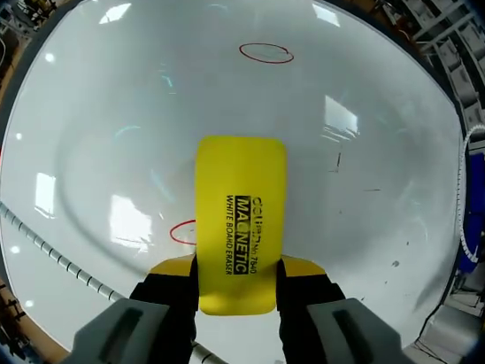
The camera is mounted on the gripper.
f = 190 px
the yellow eraser at pixel column 239, row 170 span across:
4 centimetres
